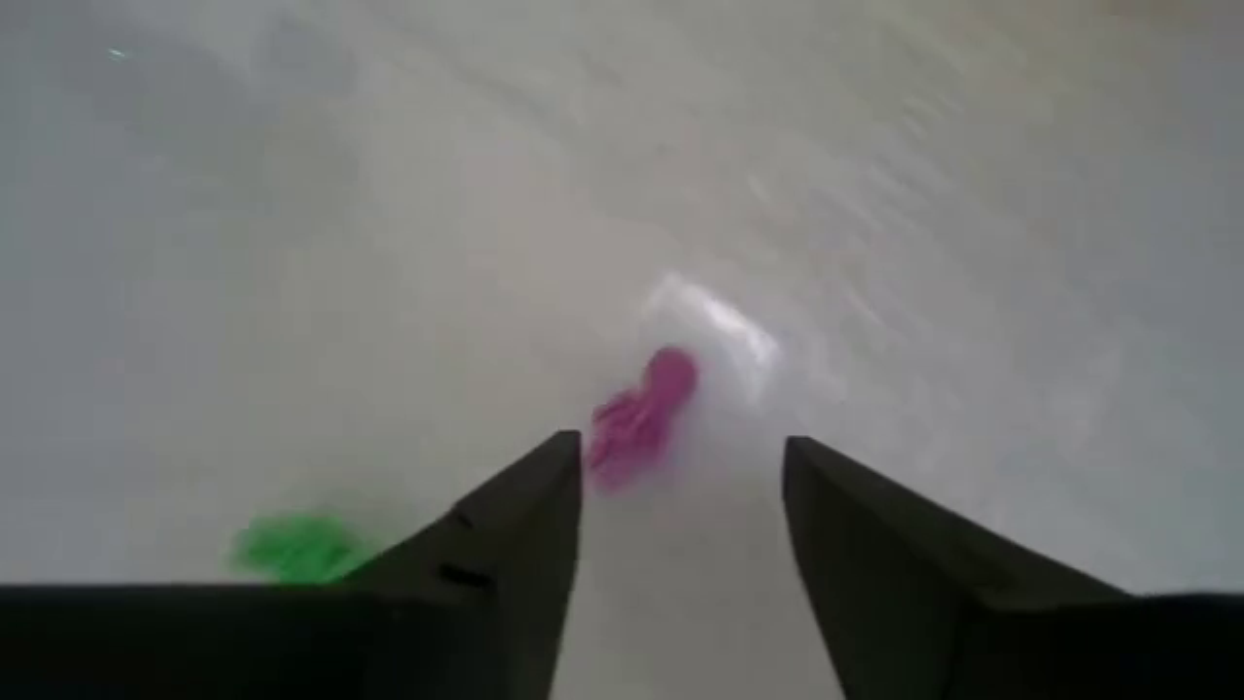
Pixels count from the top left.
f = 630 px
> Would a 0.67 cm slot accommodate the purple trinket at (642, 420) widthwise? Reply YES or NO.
NO
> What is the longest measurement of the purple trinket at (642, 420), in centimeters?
4 cm or so.
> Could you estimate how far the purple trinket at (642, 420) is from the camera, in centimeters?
Its depth is about 15 cm.
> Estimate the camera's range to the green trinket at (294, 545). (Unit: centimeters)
Somewhere near 14 cm.
